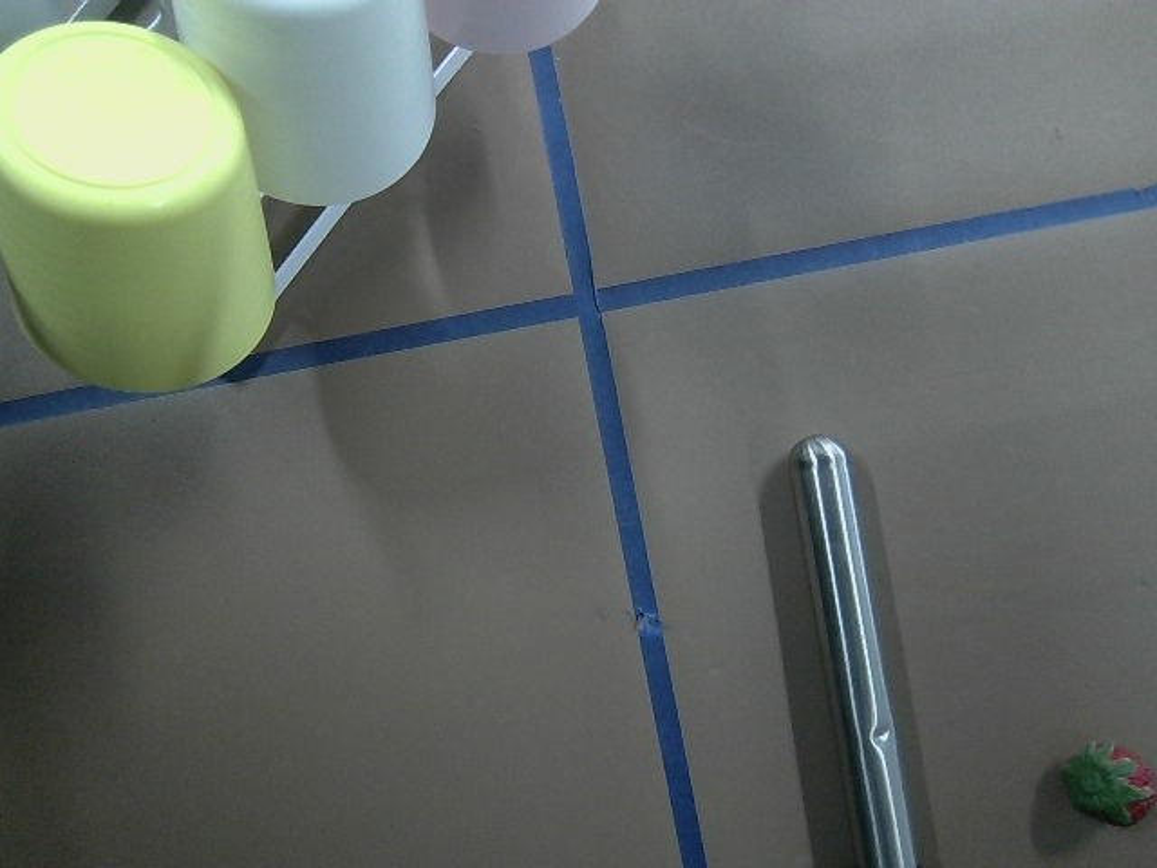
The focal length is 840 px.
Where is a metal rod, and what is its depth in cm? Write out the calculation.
Location: (825, 498)
Edges: (831, 658), (879, 649)
Apparent size = √((879 - 831)² + (658 - 649)²) = 49 px
Physical size ≈ 1.9 cm
Distance from the camera = focal length × physical size / apparent size = 840 × 1.9 / 49 = 32.6 cm
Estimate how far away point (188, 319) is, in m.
0.231
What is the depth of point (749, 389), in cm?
34.6
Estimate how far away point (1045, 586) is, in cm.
34.7
